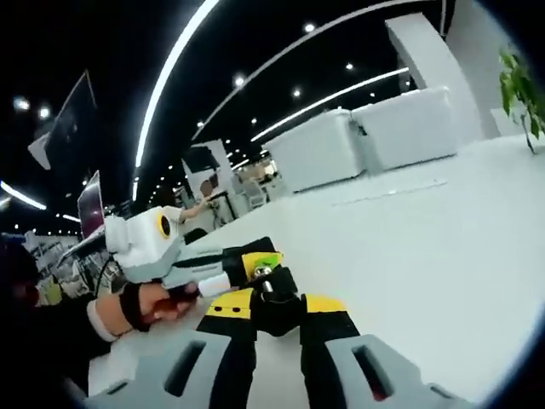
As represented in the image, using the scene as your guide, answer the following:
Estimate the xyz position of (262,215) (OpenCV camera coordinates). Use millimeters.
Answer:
(-61, 33, 630)

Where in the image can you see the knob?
(263, 273)

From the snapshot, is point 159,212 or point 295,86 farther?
point 295,86

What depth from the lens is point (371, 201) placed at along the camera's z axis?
346 mm

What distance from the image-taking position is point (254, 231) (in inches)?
18.20

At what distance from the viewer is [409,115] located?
1.401 feet

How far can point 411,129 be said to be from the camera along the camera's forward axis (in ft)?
1.474

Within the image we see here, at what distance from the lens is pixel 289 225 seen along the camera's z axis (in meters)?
0.403

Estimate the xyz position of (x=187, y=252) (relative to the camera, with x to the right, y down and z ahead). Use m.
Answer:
(-0.117, 0.059, 0.200)

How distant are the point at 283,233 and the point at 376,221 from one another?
190 mm

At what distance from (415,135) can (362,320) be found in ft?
2.051

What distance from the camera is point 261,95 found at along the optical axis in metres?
3.576

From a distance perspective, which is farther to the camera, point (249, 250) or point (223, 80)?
point (223, 80)

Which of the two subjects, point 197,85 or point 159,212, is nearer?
point 159,212

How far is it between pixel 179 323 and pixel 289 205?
510 millimetres

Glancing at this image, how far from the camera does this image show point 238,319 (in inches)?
2.83

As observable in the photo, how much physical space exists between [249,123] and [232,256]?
4979mm

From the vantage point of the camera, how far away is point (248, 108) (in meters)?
3.950
